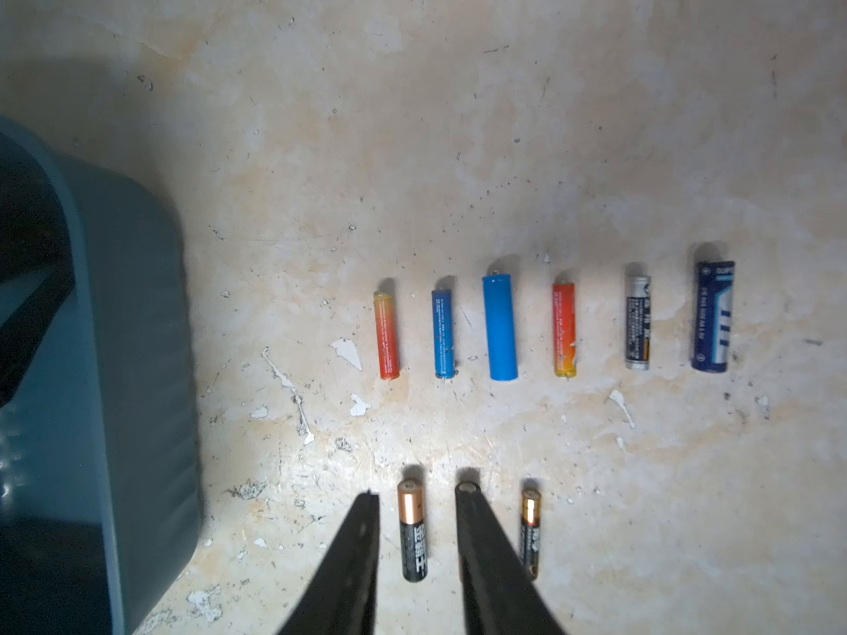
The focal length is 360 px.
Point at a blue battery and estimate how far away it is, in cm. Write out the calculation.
Position in the image: (715, 274)
Opposite edges: (709, 372), (716, 262)
Size in pixels = √((716 - 709)² + (372 - 262)²) = 110 px
True size ≈ 4.7 cm
Distance = focal length · true size / size in pixels = 360 · 4.7 / 110 = 15.4 cm
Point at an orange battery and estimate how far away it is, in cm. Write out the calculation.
Position in the image: (384, 300)
Opposite edges: (382, 292), (390, 379)
Size in pixels = √((390 - 382)² + (379 - 292)²) = 87 px
True size ≈ 4.3 cm
Distance = focal length · true size / size in pixels = 360 · 4.3 / 87 = 17.8 cm
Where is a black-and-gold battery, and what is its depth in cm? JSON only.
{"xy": [408, 490], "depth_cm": 18.9}
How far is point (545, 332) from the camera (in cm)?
18.2
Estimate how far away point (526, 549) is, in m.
0.19
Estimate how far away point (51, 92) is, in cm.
20.3
